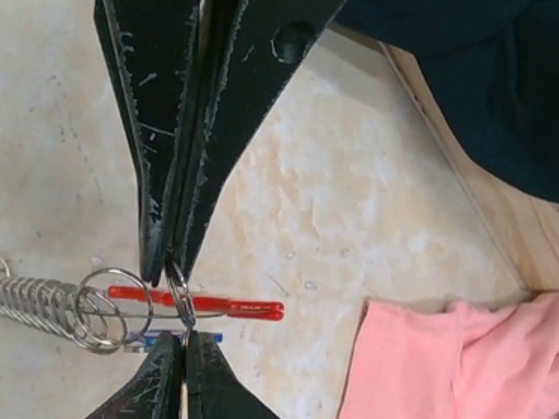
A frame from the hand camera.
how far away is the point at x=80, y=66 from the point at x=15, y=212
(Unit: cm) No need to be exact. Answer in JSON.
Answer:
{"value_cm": 8}
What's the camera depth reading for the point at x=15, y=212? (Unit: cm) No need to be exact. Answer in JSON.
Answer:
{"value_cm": 27}
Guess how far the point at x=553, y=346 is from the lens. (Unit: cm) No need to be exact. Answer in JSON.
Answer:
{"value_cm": 47}
